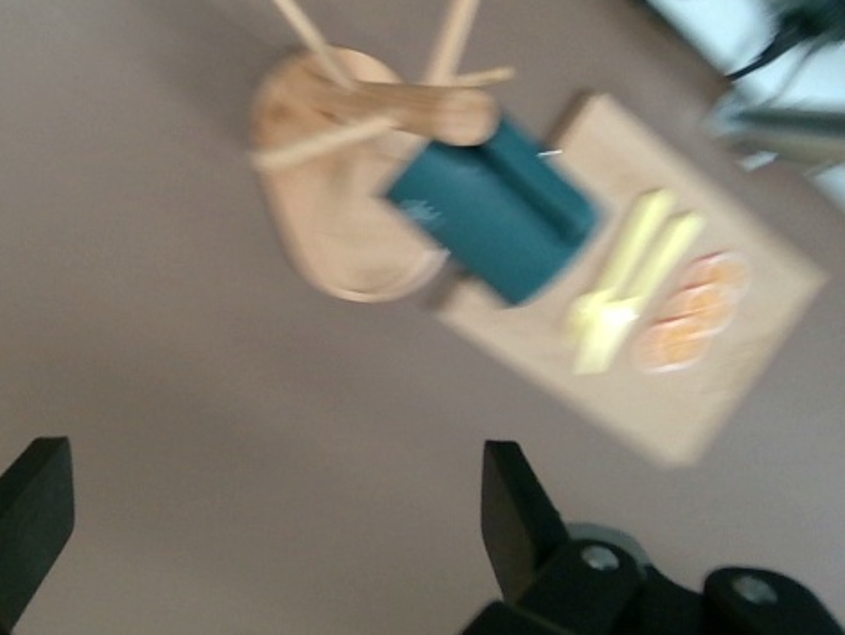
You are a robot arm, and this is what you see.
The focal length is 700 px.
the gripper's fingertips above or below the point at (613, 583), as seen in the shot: above
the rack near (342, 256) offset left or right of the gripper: right by 28 mm
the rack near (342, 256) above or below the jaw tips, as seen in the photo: above
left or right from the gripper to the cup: right
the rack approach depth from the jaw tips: 429 mm
